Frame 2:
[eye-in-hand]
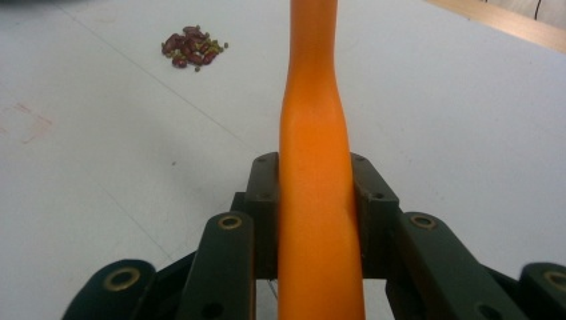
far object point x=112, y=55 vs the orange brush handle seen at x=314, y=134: point x=112, y=55
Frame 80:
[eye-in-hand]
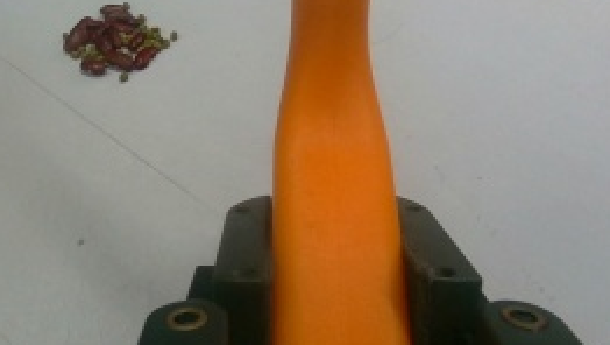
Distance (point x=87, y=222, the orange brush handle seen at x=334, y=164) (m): 0.15
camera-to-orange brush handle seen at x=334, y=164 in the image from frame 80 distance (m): 0.10
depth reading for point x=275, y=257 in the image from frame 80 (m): 0.09
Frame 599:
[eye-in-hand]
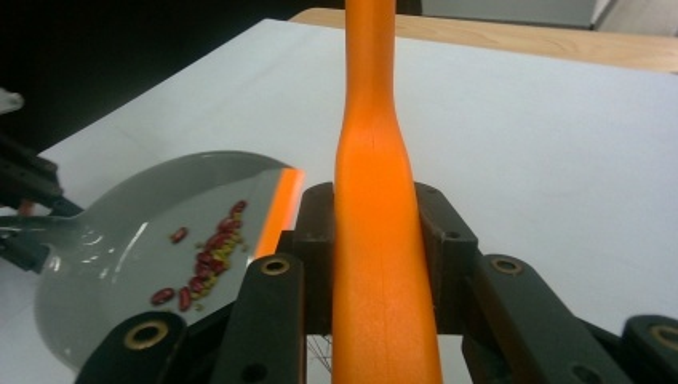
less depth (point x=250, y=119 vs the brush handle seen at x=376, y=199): brush handle seen at x=376, y=199
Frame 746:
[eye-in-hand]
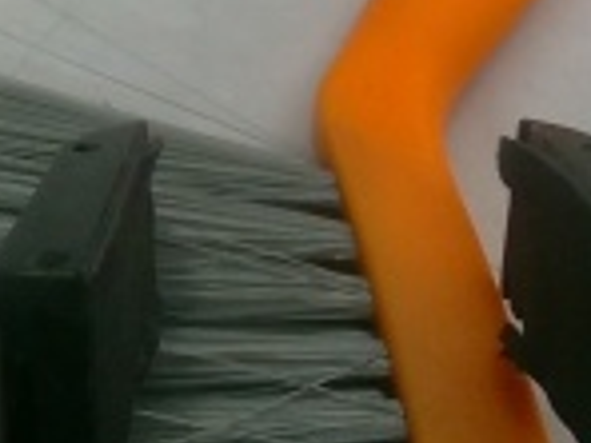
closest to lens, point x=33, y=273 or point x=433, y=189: point x=33, y=273
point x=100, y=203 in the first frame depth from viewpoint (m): 0.19
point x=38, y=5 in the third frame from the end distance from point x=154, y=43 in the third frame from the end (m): 0.08
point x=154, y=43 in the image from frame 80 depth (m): 0.29
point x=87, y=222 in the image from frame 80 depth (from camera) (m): 0.21
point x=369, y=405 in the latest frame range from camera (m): 0.10
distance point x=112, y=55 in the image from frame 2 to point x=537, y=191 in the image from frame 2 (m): 0.37
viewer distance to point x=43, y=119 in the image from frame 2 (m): 0.23
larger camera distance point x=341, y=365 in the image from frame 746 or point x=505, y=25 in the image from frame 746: point x=505, y=25 in the image from frame 746
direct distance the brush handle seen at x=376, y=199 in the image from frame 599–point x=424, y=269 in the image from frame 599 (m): 0.02
